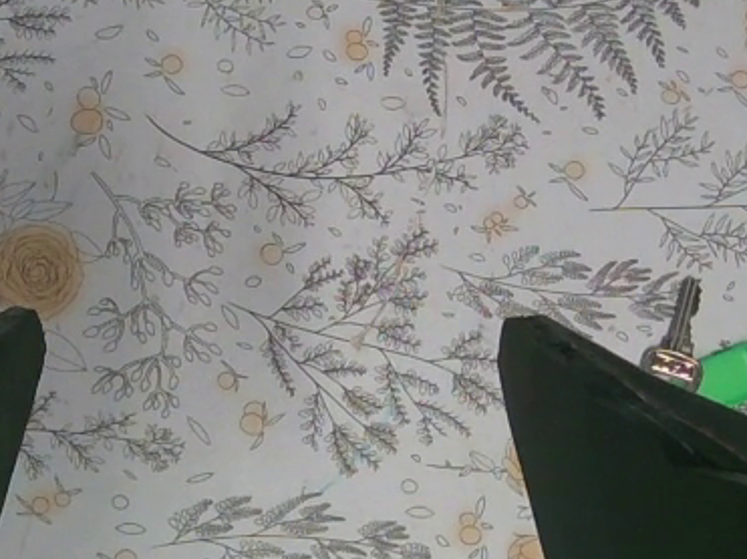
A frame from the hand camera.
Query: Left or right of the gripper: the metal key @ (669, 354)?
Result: right
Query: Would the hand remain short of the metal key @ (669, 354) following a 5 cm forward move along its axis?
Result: Yes
